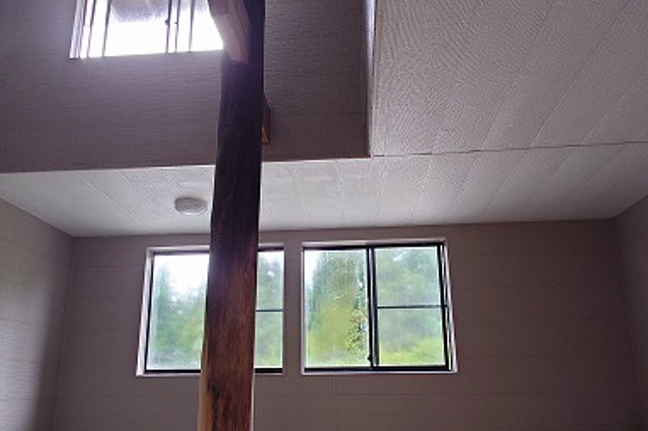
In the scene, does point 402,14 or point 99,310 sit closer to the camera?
point 402,14

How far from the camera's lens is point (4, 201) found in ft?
11.2

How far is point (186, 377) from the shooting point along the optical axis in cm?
380

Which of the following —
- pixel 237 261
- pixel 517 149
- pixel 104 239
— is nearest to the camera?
pixel 237 261

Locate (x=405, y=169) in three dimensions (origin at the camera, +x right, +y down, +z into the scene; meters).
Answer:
(0.52, -0.28, 3.08)

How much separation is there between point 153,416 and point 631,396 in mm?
3769

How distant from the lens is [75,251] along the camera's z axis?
4219 millimetres

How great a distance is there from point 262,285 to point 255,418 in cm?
111

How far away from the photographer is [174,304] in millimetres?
4158

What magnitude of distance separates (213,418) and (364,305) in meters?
2.56

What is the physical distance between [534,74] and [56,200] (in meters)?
3.17

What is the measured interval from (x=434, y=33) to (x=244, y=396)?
1568 millimetres

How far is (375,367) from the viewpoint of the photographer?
3790 millimetres

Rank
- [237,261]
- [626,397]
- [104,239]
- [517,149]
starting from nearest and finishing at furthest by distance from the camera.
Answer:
[237,261], [517,149], [626,397], [104,239]

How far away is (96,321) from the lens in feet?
13.1

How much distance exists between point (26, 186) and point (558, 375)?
4128mm

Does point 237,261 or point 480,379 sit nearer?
point 237,261

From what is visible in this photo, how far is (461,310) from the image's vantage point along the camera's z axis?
12.5ft

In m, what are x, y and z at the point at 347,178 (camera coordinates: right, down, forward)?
(0.16, -0.23, 3.20)

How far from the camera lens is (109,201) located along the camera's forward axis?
3.48 meters

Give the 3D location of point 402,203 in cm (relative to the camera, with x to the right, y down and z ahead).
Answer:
(59, -7, 361)

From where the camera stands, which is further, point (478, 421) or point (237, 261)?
point (478, 421)

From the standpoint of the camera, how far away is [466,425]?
353cm
